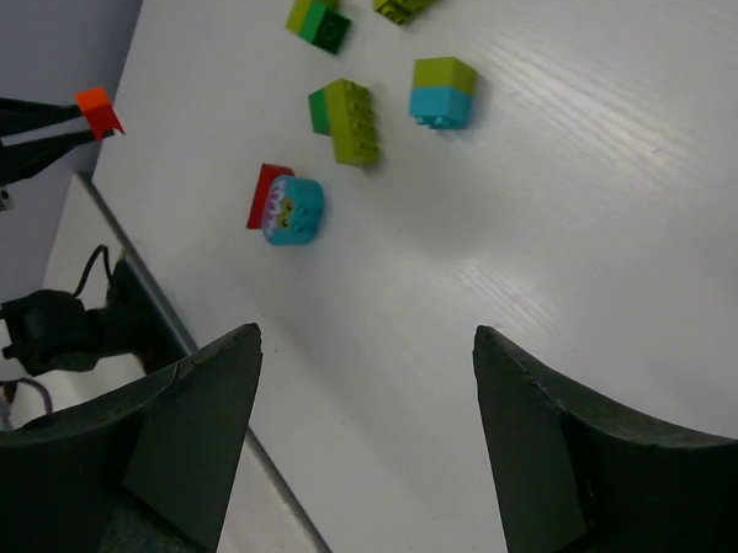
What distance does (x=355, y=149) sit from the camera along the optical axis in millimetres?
371

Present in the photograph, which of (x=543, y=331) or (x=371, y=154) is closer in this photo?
(x=543, y=331)

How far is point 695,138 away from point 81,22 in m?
0.712

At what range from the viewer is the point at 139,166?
637 millimetres

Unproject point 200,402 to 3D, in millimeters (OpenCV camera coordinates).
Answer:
(-35, 26, 102)

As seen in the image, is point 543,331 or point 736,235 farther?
point 543,331

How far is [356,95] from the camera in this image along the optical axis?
380 mm

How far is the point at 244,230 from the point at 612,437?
475mm

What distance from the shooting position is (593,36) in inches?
11.26

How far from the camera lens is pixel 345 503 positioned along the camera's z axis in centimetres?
43.4

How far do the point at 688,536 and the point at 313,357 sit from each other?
41.4 centimetres

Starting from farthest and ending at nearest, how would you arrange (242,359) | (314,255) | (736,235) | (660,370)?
(314,255)
(660,370)
(736,235)
(242,359)

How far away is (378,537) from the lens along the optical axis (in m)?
0.412

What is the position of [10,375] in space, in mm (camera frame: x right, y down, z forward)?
(-366, 101, 500)

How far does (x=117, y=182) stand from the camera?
2.228ft

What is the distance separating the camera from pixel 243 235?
50.7 cm

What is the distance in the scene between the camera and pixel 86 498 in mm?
64

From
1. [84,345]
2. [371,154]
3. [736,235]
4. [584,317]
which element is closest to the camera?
[736,235]

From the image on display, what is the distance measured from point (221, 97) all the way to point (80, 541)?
0.522 meters

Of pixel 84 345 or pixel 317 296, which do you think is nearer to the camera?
pixel 317 296

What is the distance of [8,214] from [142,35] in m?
0.355

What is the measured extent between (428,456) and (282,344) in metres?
0.181

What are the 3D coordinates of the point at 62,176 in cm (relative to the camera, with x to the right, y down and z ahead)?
(-47.0, -15.3, 74.8)
